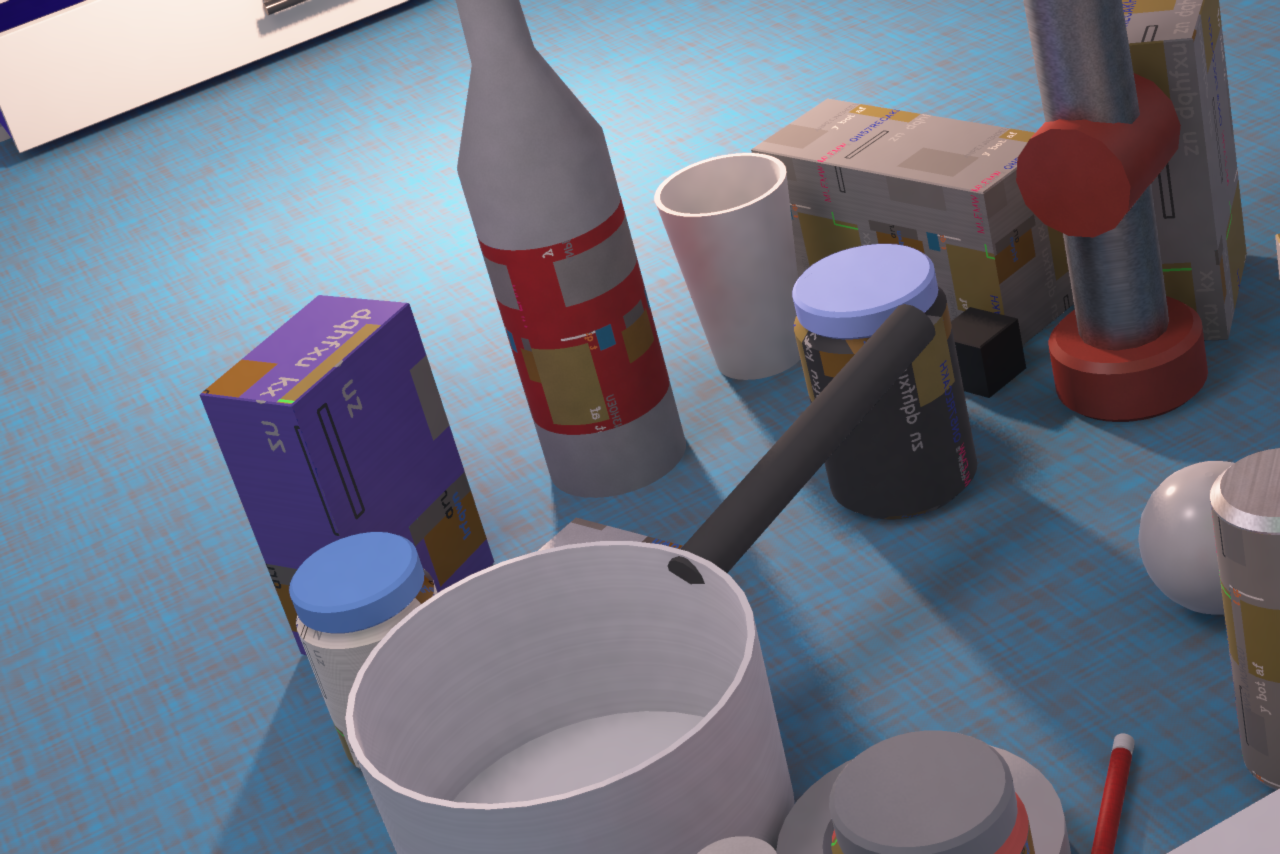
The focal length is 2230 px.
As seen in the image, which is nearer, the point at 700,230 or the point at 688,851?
the point at 688,851

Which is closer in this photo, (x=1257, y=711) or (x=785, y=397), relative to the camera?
(x=1257, y=711)

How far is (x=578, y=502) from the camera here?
3.879 feet

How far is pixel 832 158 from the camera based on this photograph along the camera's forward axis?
1234 millimetres

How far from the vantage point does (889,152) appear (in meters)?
1.223

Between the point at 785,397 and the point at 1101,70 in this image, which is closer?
the point at 1101,70

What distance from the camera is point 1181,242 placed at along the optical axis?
3.752 ft

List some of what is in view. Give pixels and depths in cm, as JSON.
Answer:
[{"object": "pot", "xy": [603, 677], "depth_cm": 100.4}, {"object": "jar", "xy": [916, 411], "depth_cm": 106.2}]

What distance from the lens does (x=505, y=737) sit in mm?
1004

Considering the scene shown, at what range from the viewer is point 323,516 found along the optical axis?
104.6 centimetres

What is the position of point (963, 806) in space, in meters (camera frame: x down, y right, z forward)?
(0.122, 0.104, 0.716)

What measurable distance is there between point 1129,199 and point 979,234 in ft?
0.434

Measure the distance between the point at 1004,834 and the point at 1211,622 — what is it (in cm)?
29.5

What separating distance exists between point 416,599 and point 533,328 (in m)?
0.197

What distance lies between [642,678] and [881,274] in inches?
8.90

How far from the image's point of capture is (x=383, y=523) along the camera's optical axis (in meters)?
1.074

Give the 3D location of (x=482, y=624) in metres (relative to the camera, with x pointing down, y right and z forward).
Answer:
(0.086, -0.069, 0.978)

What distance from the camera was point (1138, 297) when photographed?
3.616 feet
